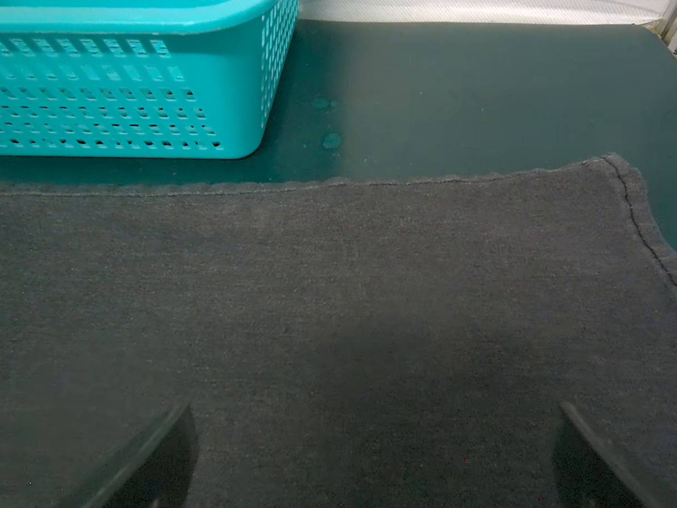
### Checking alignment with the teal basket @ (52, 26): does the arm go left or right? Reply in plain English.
Relative to the end effector, the teal basket @ (52, 26) falls on the left.

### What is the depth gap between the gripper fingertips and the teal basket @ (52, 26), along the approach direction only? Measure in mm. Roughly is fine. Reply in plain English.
The approach-axis offset between the TCP and the teal basket @ (52, 26) is 110 millimeters.

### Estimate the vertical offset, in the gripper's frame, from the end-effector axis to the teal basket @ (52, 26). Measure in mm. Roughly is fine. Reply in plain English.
For the arm to point straight at the teal basket @ (52, 26), its up/down shift in the gripper's own frame is 86 millimeters up.

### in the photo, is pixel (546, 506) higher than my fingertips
No.

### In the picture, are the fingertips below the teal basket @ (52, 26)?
Yes.

